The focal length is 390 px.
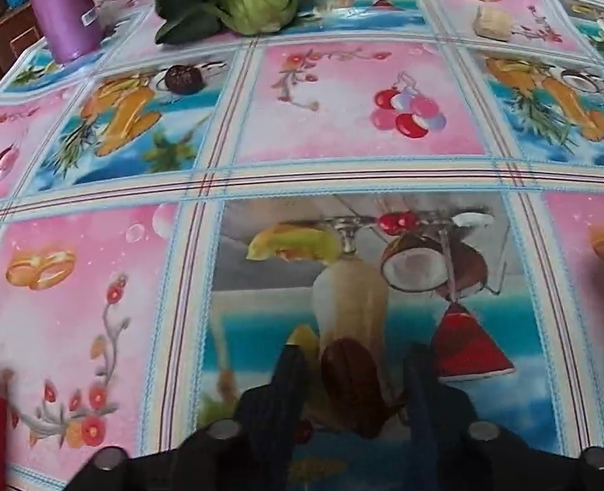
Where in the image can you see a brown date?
[350, 389]

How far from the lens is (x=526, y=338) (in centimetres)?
12.1

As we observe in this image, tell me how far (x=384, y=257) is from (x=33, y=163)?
240mm

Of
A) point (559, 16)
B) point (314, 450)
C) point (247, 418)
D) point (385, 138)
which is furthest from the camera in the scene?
point (559, 16)

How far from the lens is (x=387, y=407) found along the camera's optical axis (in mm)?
115

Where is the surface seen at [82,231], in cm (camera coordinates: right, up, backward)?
(-11.1, 0.8, -17.5)

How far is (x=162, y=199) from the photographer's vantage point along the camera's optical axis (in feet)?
0.588

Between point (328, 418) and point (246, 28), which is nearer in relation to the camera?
point (328, 418)

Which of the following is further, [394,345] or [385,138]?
[385,138]

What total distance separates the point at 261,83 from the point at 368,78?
66 mm

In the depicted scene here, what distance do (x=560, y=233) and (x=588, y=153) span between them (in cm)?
7.2

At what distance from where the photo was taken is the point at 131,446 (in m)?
0.116

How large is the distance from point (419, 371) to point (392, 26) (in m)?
0.268

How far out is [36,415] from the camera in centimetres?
12.4

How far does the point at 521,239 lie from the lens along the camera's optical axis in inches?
5.71

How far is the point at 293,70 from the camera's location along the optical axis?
23.3cm

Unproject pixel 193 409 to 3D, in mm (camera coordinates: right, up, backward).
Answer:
(-39, -55, -123)

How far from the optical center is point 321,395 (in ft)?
0.399
